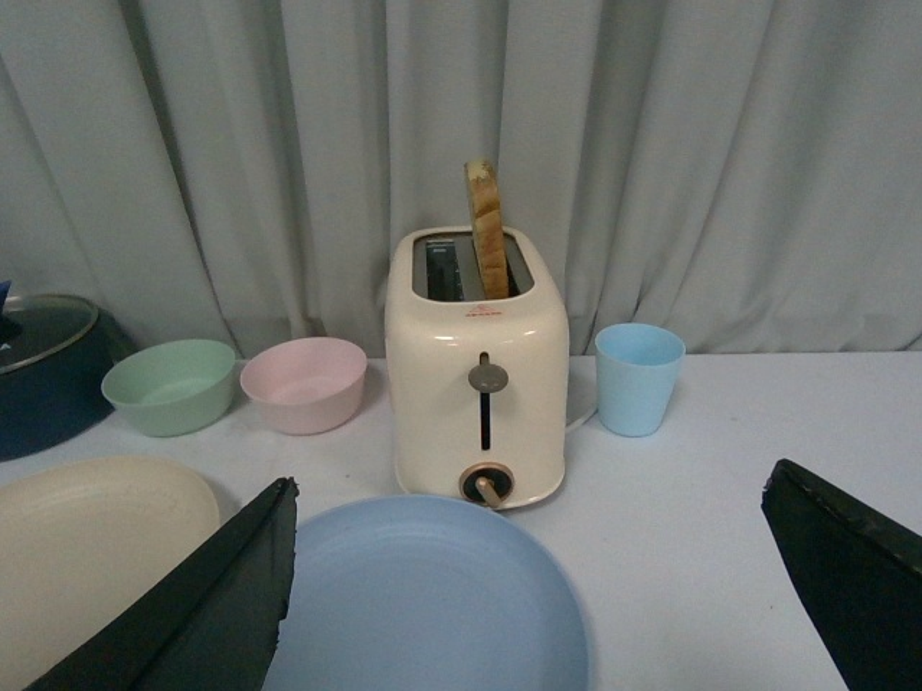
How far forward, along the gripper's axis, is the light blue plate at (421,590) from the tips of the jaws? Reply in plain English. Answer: 168 mm more.
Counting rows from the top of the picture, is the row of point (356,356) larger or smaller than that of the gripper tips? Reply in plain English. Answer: The row number is smaller for point (356,356).
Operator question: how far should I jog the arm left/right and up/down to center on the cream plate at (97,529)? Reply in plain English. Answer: Translate 282 mm to the left and 259 mm down.
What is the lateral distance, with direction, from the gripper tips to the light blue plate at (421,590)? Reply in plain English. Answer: Roughly 35 mm to the left for the light blue plate at (421,590).
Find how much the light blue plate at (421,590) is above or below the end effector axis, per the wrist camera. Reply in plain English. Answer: A correction of 251 mm down.
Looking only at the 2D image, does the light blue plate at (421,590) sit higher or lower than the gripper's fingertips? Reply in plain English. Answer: In the 2D image, the light blue plate at (421,590) appears lower than the gripper's fingertips.
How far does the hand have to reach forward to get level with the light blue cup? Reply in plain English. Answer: About 330 mm, forward only.
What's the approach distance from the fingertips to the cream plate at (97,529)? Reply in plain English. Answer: Something like 226 mm.
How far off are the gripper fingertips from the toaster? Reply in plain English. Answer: The fingertips are 251 mm from the toaster.
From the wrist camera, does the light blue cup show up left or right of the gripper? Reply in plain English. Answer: I'm going with right.
